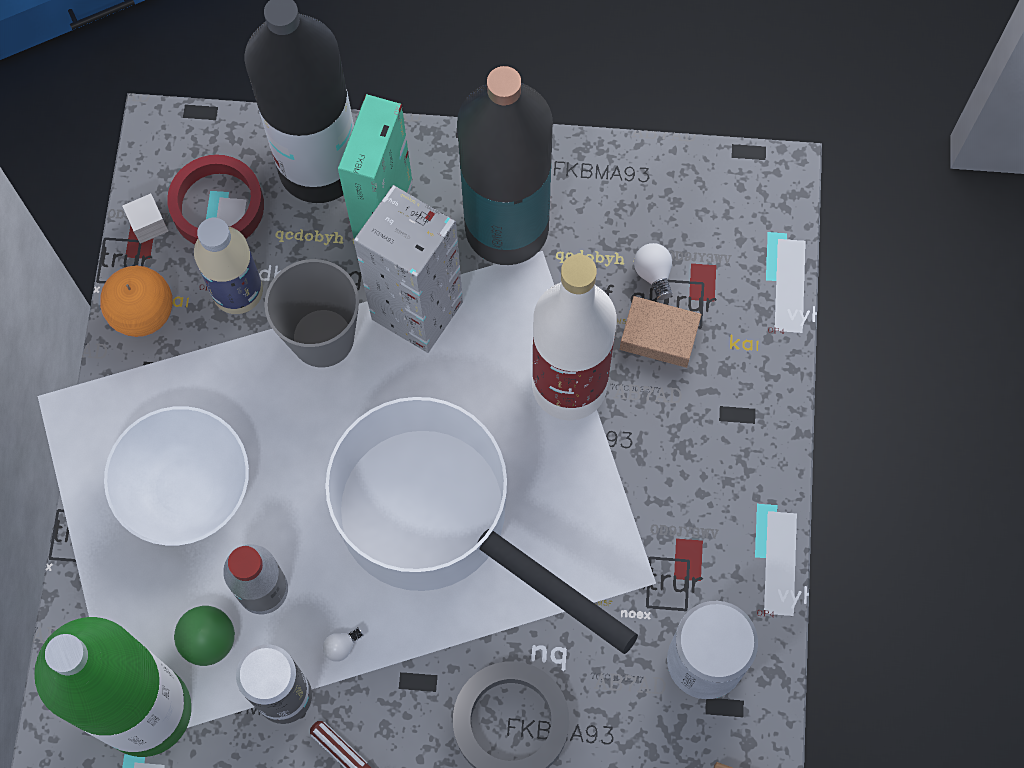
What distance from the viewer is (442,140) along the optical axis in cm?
184.9

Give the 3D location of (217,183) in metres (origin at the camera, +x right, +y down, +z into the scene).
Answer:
(-0.310, -0.211, 1.835)

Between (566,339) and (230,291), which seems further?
(230,291)

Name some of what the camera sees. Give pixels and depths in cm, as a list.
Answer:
- bulb (340, 644): 165.0 cm

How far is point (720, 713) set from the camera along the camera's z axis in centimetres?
165.4

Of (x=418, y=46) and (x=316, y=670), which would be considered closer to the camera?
(x=316, y=670)

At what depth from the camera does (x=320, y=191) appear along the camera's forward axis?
1.800 meters

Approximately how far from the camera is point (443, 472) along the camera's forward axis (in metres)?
1.727

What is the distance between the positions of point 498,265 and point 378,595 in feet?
1.198

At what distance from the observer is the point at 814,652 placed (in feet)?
8.547

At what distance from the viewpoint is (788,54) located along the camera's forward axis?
2.930m

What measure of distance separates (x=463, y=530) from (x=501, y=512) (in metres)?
0.099

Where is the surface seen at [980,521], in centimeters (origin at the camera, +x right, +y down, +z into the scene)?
(71.8, 21.1, 266.9)

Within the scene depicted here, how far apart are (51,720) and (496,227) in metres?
0.638

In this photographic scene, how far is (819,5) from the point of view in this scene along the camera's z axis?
296.0cm

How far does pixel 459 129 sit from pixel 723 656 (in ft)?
1.751

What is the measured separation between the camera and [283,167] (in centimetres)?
176.9
